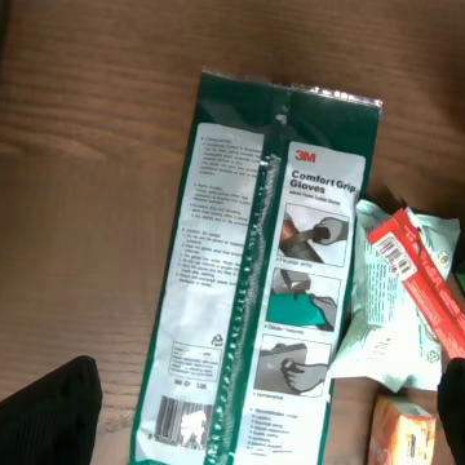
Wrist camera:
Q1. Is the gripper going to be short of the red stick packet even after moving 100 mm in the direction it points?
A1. yes

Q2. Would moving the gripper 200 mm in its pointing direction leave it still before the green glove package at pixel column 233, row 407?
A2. no

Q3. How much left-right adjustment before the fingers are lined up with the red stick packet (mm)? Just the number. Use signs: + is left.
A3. -88

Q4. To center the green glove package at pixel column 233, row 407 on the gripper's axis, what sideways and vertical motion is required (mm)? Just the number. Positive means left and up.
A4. 23, -162

